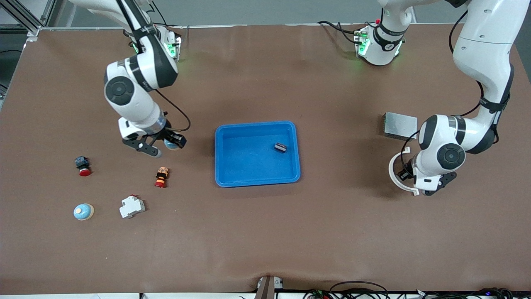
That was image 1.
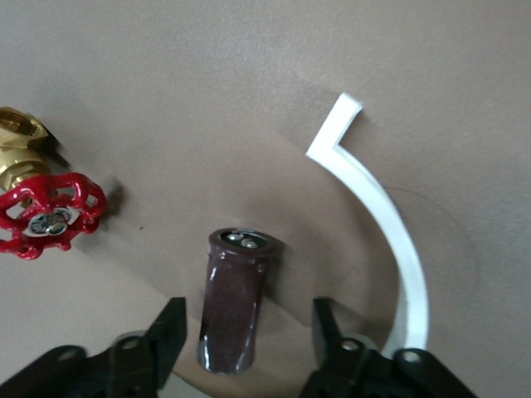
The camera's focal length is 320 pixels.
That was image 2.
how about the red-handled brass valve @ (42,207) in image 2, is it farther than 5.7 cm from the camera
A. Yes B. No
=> A.
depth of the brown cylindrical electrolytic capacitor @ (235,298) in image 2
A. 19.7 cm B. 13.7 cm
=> B.
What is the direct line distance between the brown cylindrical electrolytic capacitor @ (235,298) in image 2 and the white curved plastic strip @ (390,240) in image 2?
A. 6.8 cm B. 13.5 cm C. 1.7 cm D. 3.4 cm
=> A.
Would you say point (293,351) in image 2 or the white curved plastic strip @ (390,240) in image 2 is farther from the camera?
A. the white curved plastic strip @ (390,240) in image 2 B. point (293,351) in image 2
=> B.
